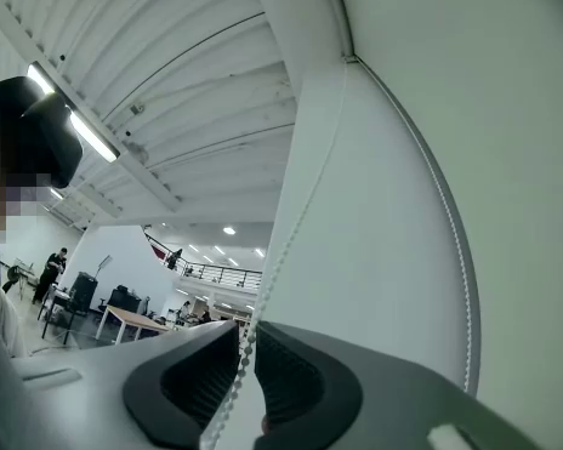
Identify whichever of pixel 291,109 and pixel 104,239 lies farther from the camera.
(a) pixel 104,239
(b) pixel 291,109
(a)
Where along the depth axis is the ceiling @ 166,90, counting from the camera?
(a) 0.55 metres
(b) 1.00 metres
(b)
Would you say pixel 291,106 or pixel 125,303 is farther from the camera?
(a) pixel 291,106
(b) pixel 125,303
(b)
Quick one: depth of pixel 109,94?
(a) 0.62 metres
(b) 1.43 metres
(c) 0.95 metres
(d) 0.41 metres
(c)
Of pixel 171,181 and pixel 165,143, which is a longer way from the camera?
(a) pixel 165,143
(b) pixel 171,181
(b)
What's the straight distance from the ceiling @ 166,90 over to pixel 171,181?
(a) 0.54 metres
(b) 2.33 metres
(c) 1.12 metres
(c)
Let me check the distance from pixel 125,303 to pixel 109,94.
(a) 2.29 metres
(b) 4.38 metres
(b)
